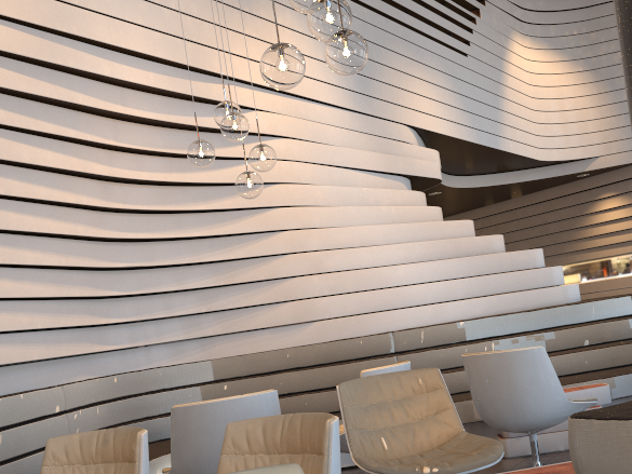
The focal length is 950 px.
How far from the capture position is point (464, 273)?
8.12 m

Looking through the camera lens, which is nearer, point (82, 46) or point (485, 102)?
point (82, 46)

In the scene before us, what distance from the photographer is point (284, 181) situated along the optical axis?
739 cm

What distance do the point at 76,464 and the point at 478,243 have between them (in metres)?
5.42

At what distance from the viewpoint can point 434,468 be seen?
3967mm

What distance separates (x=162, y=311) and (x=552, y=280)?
11.8 feet

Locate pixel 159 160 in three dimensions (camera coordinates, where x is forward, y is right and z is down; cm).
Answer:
(654, -106, -51)

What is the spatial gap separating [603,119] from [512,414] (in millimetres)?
9850

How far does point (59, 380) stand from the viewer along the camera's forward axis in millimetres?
6003

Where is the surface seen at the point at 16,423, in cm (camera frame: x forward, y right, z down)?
(528, -169, 105)

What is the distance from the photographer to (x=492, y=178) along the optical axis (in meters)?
14.3

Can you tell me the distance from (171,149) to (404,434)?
2.90m

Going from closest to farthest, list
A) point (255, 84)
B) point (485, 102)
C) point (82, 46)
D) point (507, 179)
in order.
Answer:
point (82, 46), point (255, 84), point (485, 102), point (507, 179)

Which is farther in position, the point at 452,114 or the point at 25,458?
the point at 452,114

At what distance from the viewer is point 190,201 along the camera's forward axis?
6.82m

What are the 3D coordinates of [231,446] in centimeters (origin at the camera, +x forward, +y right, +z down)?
(321, -29, 72)

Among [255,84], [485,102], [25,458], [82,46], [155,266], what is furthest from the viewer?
[485,102]

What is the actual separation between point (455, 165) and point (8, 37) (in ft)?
28.1

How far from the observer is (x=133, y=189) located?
6.39 meters

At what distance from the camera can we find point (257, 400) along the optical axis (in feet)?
15.3

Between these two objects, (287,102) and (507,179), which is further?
(507,179)

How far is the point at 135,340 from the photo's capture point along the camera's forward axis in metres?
6.76

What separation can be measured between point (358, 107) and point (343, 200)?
1.13m
